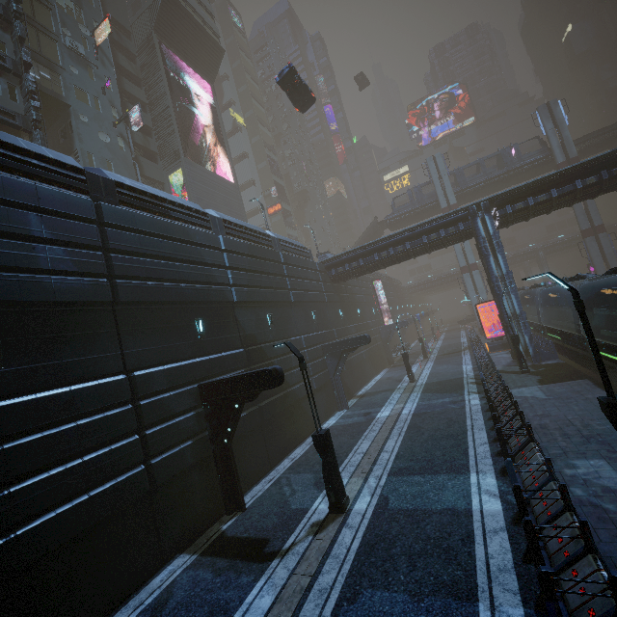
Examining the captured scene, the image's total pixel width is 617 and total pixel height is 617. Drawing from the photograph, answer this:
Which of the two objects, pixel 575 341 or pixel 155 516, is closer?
pixel 155 516

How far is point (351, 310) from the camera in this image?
32156mm

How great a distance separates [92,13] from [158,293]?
35.1 metres

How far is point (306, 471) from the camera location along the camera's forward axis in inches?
532

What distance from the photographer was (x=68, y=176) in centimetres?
1052

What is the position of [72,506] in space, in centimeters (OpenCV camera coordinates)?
(-588, 494, 770)

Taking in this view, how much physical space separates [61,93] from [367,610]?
3565 cm

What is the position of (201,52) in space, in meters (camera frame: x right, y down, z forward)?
(-13.43, -31.97, 38.53)

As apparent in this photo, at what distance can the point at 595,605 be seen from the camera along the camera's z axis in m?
4.66

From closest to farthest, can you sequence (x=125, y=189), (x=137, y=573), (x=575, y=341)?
1. (x=137, y=573)
2. (x=125, y=189)
3. (x=575, y=341)

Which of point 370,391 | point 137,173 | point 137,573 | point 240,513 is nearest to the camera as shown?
point 137,573

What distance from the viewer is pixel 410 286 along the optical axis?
72.6 metres

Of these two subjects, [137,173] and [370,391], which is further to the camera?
[137,173]

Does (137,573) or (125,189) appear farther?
(125,189)

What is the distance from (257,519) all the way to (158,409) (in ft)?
16.8

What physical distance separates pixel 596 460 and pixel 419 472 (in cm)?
507

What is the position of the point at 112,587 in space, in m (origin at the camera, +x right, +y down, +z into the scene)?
(-5.17, 7.35, 8.12)

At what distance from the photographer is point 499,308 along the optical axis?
23.4 metres

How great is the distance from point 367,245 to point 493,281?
32.4 feet

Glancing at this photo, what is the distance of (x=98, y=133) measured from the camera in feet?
84.7

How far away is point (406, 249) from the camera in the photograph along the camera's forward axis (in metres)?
25.5

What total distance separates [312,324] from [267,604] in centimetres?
1713

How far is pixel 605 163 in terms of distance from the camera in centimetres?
1942
